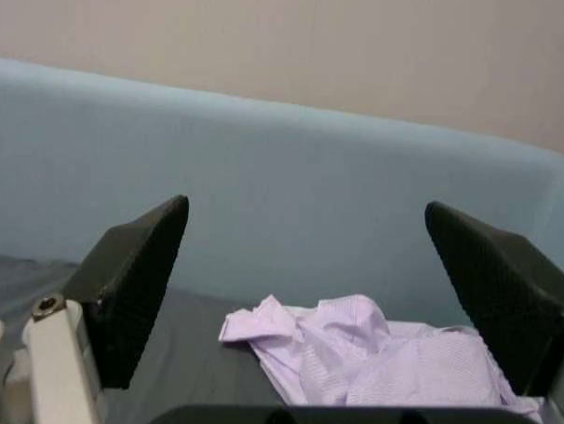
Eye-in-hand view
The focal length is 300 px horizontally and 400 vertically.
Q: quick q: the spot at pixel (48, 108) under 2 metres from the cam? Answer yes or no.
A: Yes.
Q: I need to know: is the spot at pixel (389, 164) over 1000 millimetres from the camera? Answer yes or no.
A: No.
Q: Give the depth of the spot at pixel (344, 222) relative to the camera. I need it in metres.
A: Roughly 0.744 metres.
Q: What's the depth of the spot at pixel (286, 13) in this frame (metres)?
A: 0.782 metres or so.
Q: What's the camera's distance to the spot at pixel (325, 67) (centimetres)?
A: That's 80.9 centimetres.
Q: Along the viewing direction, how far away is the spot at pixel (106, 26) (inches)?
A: Maybe 32.0 inches.
